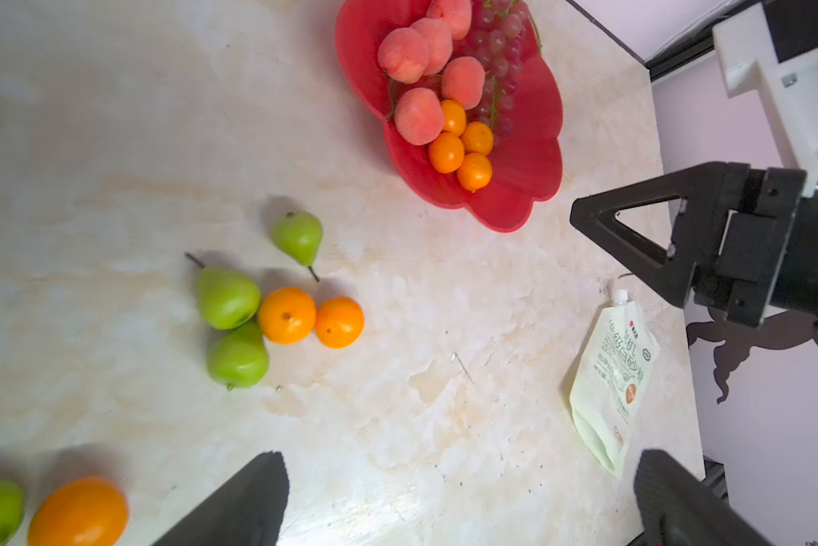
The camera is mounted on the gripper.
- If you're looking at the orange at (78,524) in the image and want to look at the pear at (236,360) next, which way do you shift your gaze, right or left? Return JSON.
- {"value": "right"}
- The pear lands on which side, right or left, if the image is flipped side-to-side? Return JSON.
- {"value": "right"}
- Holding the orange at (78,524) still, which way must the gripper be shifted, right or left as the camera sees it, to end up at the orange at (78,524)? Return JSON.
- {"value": "left"}
